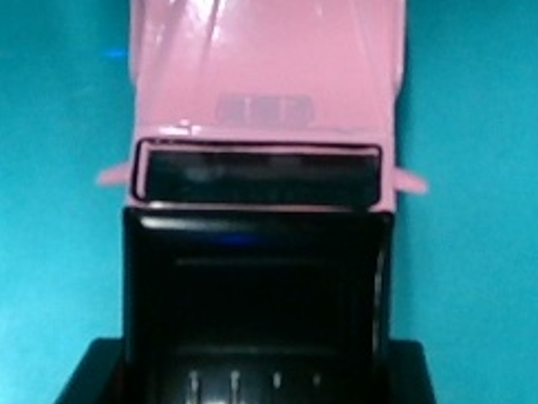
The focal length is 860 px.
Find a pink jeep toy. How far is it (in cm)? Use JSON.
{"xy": [265, 73], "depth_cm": 15.3}
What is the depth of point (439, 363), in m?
0.208
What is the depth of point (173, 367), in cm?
14.1
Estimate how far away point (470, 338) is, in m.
0.209
